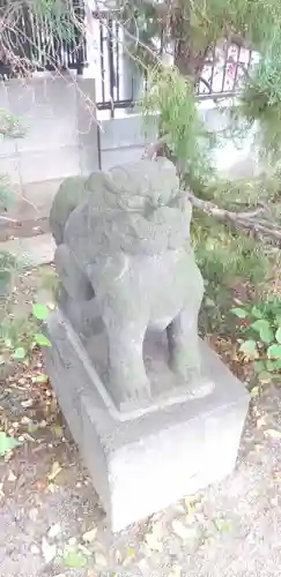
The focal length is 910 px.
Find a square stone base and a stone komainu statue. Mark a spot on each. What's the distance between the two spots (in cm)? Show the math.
Square stone base: at (145, 439), depth: about 237.0 cm
Stone komainu statue: at (131, 267), depth: about 224.2 cm
Difference across the image: about 44.5 cm
Depth difference = 237.0 - 224.2 = 12.8 cm
Total distance = sqrt(difference across the image^2 + depth difference^2) = sqrt(44.5^2 + 12.8^2) = 46.3 cm
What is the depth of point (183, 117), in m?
2.418
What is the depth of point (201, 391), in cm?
246.2
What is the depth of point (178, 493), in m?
2.641
